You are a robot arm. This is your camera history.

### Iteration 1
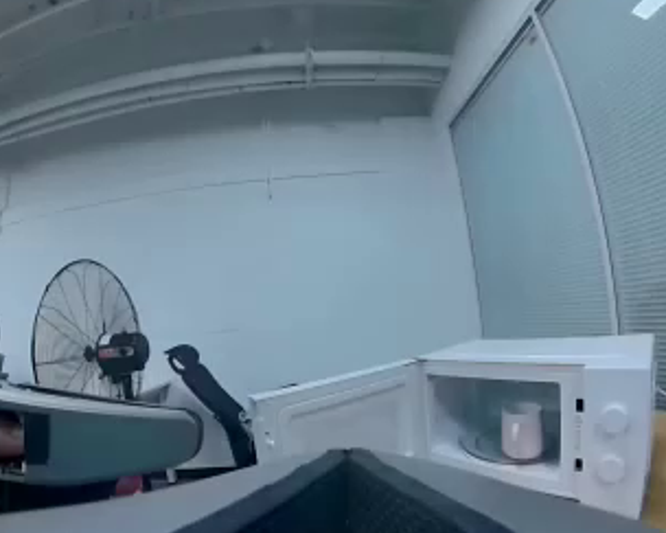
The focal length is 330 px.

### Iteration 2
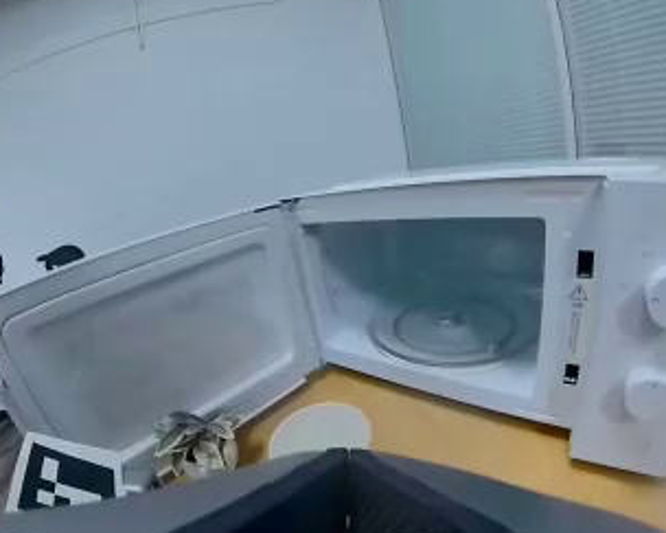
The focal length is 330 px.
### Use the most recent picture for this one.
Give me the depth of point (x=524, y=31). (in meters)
The camera is 0.88 m from point (x=524, y=31).

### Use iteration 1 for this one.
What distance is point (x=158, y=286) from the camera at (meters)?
2.14 m, roughly.

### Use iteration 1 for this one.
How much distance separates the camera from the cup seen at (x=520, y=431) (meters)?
The camera is 0.51 m from the cup seen at (x=520, y=431).

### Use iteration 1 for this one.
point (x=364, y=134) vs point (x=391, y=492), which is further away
Point (x=364, y=134) is more distant.

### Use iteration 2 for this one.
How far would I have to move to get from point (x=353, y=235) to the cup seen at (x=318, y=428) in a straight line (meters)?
approx 0.29 m

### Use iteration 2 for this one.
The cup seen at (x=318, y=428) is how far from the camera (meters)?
About 0.37 m.

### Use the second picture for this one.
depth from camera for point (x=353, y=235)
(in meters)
Somewhere near 0.52 m.

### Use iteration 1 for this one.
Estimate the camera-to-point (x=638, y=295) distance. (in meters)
Estimated at 0.90 m.

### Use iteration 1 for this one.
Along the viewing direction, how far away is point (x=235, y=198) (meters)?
Its depth is about 2.32 m.

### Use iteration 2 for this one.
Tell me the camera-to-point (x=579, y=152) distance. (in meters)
The depth is 0.84 m.

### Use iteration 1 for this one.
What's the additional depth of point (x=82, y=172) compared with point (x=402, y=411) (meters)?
Depth difference is 1.63 m.

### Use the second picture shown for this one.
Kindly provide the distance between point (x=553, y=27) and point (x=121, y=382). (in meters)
About 1.31 m.

